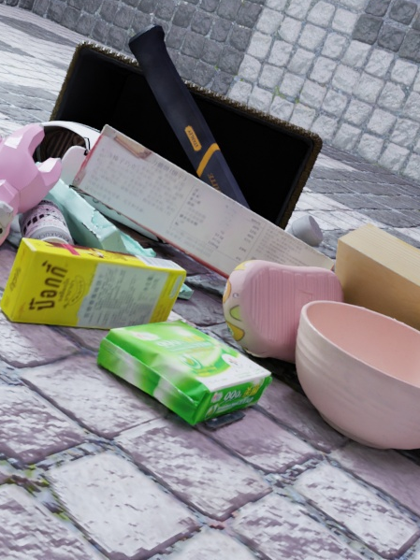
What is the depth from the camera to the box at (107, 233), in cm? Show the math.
Edges: (49, 191), (183, 299)
True size across the view ≈ 17.5 cm
Size in the image = √((183 - 49)² + (299 - 191)²) = 172 px
Focal length ≈ 860 px
Depth = focal length × true size / size in the image = 860 × 17.5 / 172 = 87.5 cm
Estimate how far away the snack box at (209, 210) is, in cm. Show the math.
Edges: (100, 132), (330, 269)
True size across the view ≈ 27.7 cm
Size in the image = √((330 - 100)² + (269 - 132)²) = 268 px
Depth = focal length × true size / size in the image = 860 × 27.7 / 268 = 88.9 cm
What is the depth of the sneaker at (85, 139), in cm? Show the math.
Edges: (41, 141), (159, 240)
True size across the view ≈ 17.5 cm
Size in the image = √((159 - 41)² + (240 - 141)²) = 154 px
Depth = focal length × true size / size in the image = 860 × 17.5 / 154 = 97.7 cm
